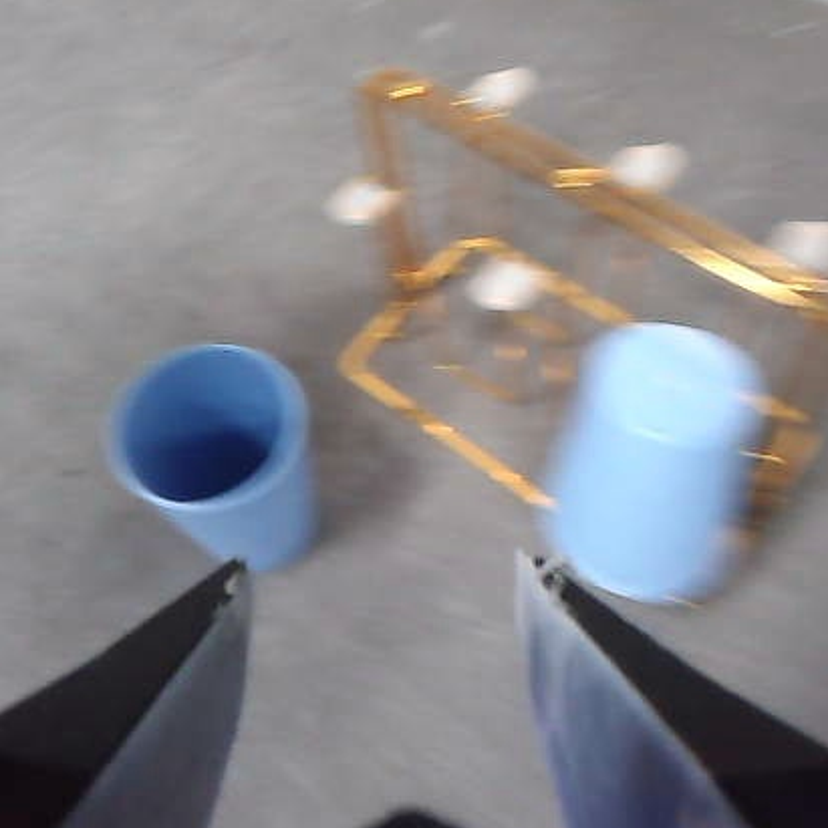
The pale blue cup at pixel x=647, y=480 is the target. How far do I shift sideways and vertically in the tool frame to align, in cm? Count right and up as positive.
9.3, -7.8

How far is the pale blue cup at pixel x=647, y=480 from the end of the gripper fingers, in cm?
23.8

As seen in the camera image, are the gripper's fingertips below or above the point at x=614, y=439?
below

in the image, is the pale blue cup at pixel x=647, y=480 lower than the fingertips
no

